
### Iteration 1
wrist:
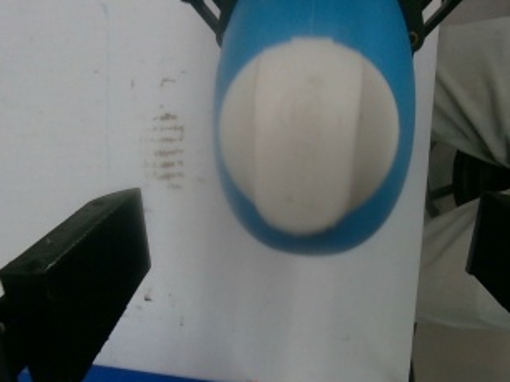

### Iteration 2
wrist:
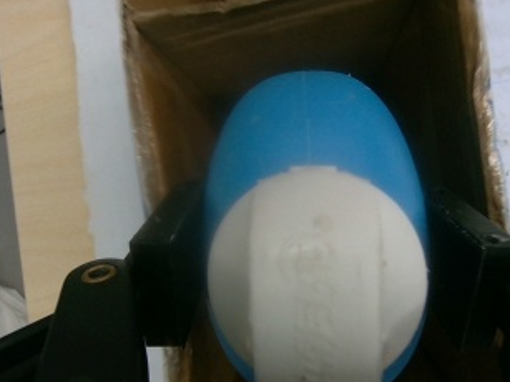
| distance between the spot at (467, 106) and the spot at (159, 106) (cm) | 9.4 |
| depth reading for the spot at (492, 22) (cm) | 24.5 |
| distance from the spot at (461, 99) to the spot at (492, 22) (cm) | 20.4 |
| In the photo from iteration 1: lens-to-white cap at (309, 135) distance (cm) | 6.5 |
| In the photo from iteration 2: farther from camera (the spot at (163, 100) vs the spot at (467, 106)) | spot at (163, 100) |
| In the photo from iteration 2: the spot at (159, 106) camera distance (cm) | 12.3 |
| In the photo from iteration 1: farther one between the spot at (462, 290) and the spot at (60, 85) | spot at (462, 290) |
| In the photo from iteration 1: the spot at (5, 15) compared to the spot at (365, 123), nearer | spot at (365, 123) |
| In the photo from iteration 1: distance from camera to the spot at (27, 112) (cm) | 37.3 |
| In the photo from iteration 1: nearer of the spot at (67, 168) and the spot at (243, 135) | spot at (243, 135) |
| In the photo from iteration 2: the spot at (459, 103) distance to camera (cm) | 10.1 |
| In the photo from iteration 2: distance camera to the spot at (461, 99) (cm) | 10.0 |
